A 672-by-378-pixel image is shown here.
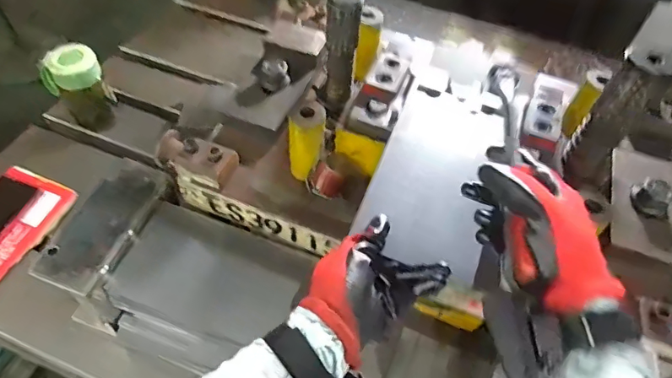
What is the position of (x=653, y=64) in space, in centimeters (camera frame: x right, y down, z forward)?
(28.9, -11.4, 43.3)

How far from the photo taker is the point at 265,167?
583 mm

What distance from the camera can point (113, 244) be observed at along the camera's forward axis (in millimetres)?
514

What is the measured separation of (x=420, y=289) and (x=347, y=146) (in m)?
0.208

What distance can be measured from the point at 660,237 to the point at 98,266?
24.38 inches

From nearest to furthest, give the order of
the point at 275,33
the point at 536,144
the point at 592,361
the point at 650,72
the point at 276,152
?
the point at 592,361, the point at 650,72, the point at 536,144, the point at 276,152, the point at 275,33

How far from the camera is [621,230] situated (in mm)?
530

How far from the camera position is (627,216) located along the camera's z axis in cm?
54.1

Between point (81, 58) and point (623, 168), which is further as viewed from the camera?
point (81, 58)

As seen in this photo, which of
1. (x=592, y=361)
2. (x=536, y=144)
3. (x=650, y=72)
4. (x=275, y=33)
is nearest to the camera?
(x=592, y=361)

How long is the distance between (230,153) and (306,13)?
0.287m

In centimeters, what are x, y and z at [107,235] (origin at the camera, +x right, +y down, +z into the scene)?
(-25.0, 5.1, 51.9)

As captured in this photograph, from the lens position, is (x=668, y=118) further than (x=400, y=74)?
Yes

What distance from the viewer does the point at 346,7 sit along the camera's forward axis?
1.645 feet

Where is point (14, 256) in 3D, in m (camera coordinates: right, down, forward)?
(-0.431, 0.091, 0.636)

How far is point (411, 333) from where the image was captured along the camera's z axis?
0.605m

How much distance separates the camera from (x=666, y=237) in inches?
21.18

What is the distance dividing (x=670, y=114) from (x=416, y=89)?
0.360 meters

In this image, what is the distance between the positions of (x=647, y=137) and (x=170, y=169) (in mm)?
632

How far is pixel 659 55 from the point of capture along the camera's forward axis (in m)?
0.433

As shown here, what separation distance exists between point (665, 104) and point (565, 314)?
470 mm

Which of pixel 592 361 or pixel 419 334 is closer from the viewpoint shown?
pixel 592 361

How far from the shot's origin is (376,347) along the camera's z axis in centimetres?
60.7
